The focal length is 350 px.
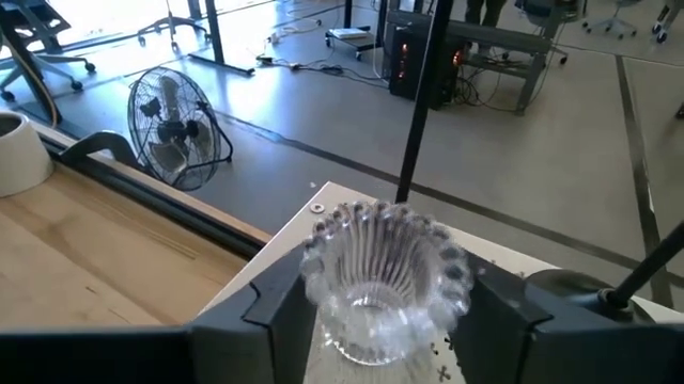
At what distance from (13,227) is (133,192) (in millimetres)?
127

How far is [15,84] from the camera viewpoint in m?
2.464

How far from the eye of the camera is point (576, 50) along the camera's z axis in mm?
4017

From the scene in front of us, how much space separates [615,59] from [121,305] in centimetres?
504.1

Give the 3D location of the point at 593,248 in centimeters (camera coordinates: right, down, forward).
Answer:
(117.7, 27.1, 165.2)

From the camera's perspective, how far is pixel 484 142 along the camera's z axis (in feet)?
7.727

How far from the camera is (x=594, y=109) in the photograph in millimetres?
2849

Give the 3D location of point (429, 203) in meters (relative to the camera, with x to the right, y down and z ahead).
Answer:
(0.423, 0.060, 1.838)

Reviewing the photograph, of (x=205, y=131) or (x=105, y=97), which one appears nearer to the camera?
(x=205, y=131)

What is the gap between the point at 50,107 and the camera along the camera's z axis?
2.068 m

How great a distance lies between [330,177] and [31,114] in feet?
6.494

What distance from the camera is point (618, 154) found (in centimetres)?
233.1

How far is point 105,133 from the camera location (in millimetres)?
495

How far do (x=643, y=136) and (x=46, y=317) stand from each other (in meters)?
3.364

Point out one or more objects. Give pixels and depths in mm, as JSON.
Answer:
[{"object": "white perforated box", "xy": [419, 366], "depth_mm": 147}]

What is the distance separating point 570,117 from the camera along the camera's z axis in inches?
106.64

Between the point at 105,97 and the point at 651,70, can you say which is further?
the point at 651,70

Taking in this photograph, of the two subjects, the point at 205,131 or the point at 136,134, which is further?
the point at 205,131
